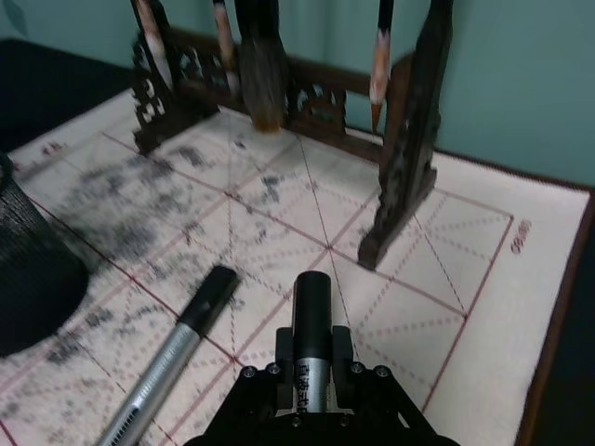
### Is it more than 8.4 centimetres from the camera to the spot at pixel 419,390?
yes

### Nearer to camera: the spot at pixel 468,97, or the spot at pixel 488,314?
the spot at pixel 488,314

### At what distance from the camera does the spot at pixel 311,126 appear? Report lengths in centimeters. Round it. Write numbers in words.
twenty-six centimetres

